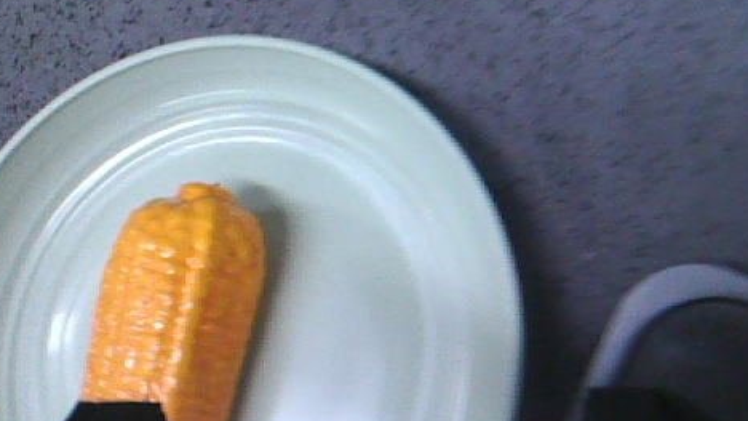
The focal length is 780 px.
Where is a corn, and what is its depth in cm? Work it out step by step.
Location: (175, 308)
Edge pixels: (86, 373), (232, 409)
Span in the image = √((232 − 86)² + (409 − 373)²) = 150 px
True span ≈ 4.2 cm
Depth = focal length × true span / span in the image = 780 × 4.2 / 150 = 21.8 cm
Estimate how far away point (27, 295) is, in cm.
27.8
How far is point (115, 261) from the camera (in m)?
0.223
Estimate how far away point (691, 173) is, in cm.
22.5
